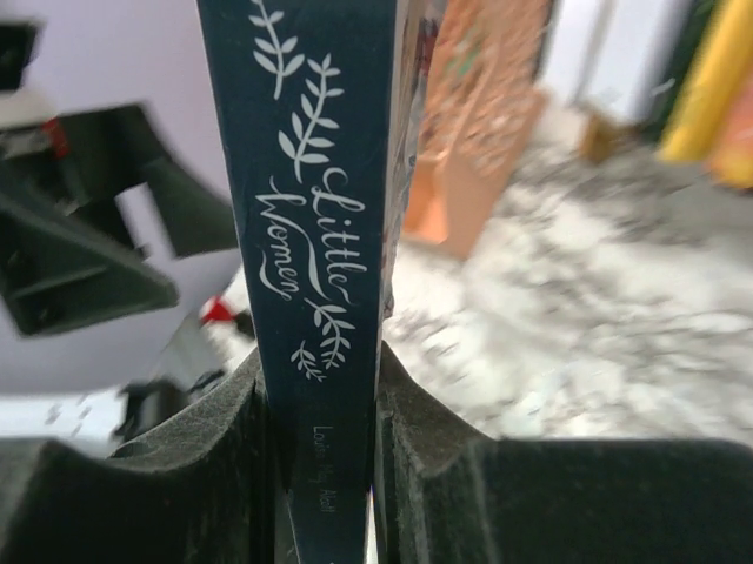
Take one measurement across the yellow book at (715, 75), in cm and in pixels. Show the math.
True size ≈ 2.4 cm
Opposite edges: (693, 63), (740, 88)
Size in pixels = √((740 - 693)² + (88 - 63)²) = 53 px
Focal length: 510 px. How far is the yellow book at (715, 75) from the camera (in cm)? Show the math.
Distance = focal length × true size / size in pixels = 510 × 2.4 / 53 = 23.1 cm
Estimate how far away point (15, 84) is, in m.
0.27
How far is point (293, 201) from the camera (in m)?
0.07
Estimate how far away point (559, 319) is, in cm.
41.3
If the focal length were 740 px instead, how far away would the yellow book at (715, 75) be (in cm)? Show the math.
Distance = focal length × true size / size in pixels = 740 × 2.4 / 53 = 33.5 cm
